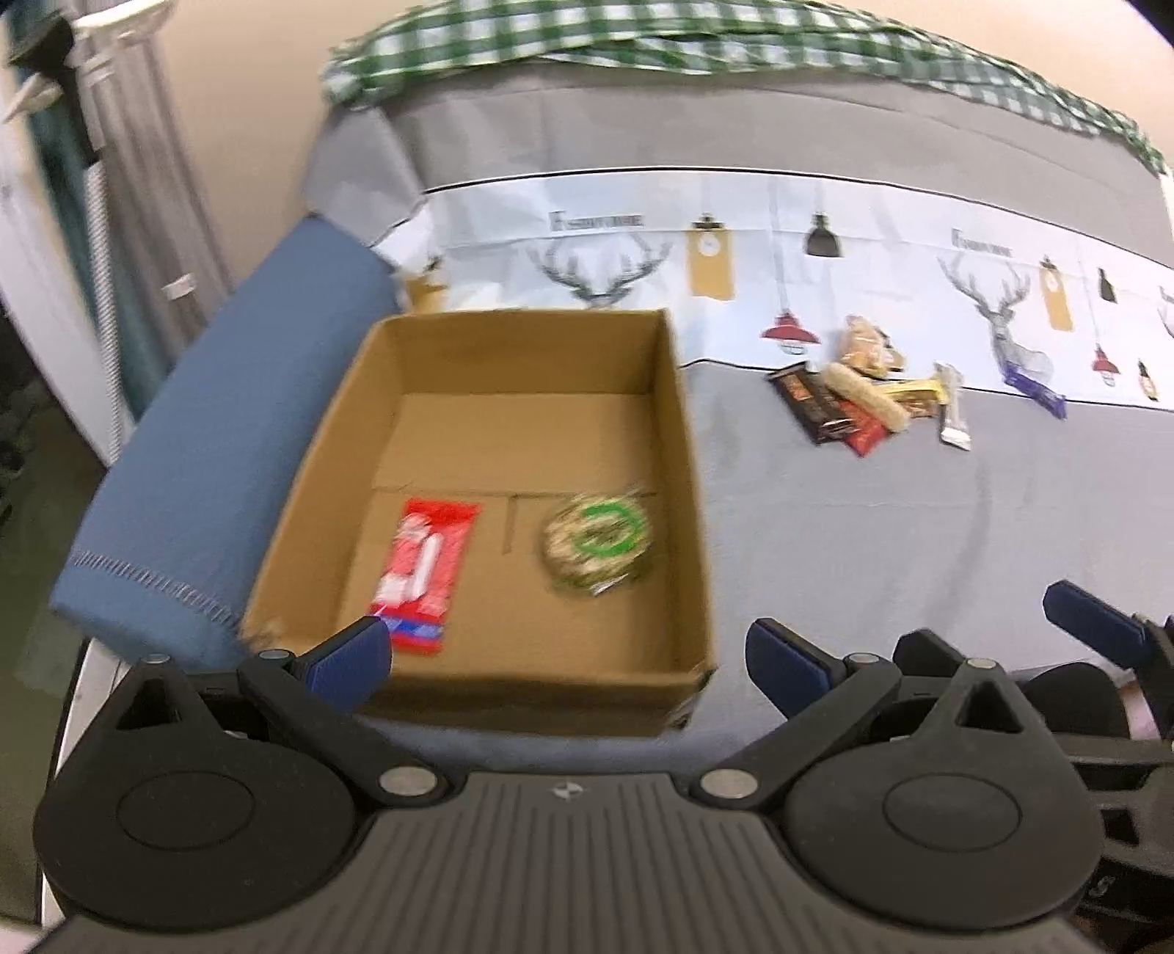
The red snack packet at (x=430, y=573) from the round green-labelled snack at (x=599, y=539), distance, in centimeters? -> Around 13.6 cm
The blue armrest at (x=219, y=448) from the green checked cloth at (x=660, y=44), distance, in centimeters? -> Around 69.2 cm
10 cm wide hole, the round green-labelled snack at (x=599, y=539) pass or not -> Yes
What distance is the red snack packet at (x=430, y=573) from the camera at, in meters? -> Around 0.420 m
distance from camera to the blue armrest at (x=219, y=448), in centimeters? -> Around 36.1 cm
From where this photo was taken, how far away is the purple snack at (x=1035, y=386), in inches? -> Around 22.4 in
